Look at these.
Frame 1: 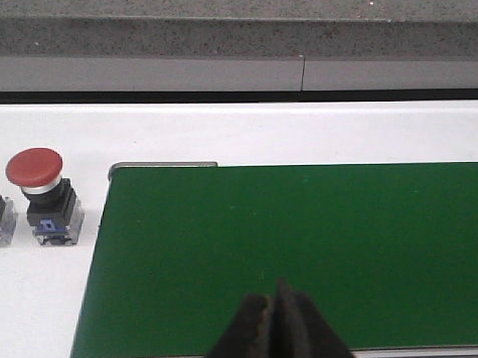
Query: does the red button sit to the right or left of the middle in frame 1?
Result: Left
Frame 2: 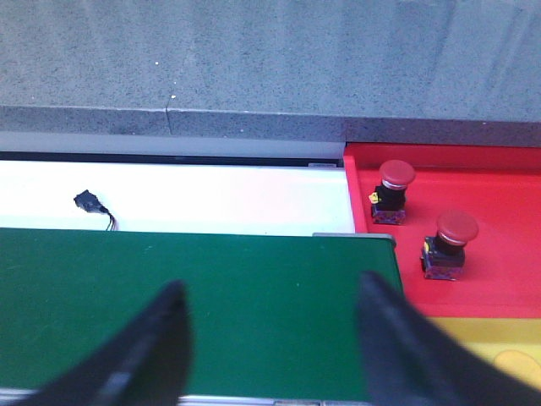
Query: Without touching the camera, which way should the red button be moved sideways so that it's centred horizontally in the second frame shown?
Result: Left
